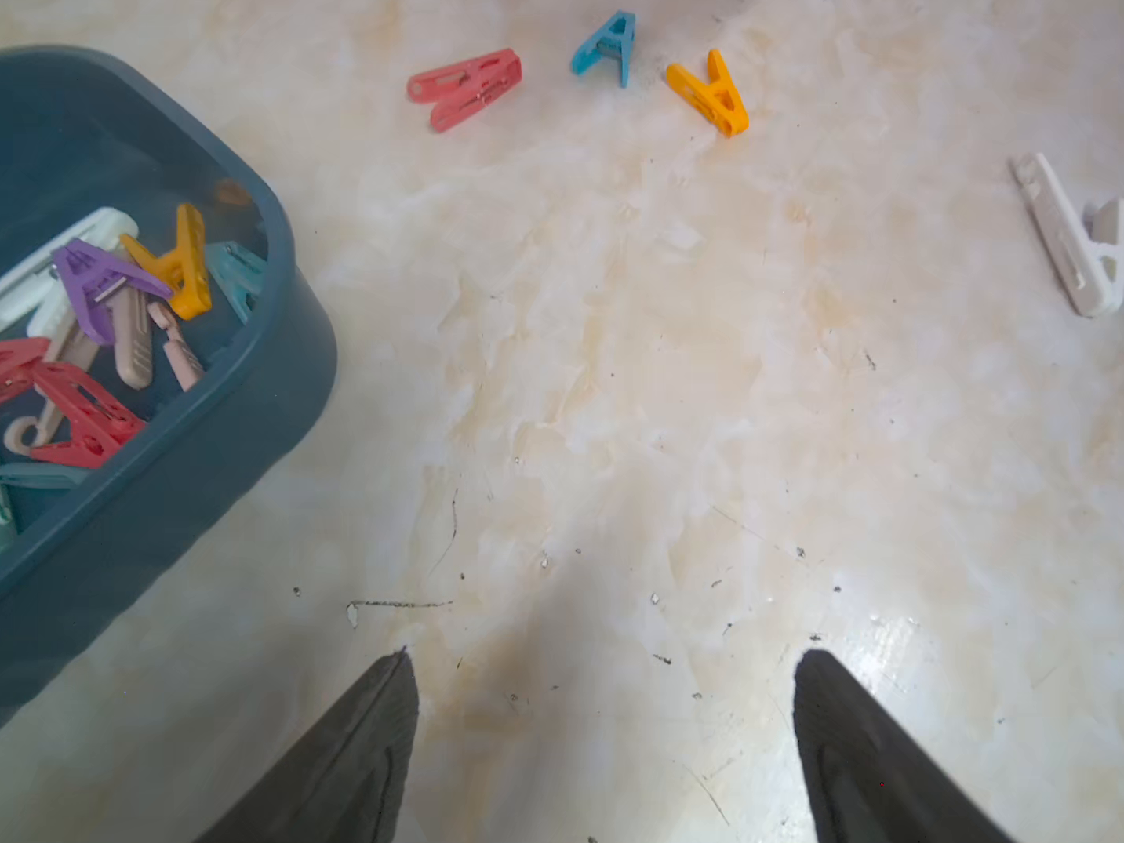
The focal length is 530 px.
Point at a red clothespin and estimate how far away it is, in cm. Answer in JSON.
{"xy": [467, 84], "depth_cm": 25.5}
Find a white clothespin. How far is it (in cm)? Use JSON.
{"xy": [1085, 241], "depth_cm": 22.8}
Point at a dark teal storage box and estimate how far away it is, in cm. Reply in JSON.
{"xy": [34, 136], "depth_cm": 19.7}
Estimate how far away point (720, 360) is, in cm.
21.6
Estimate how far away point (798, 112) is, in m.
0.273
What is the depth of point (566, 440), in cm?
20.1
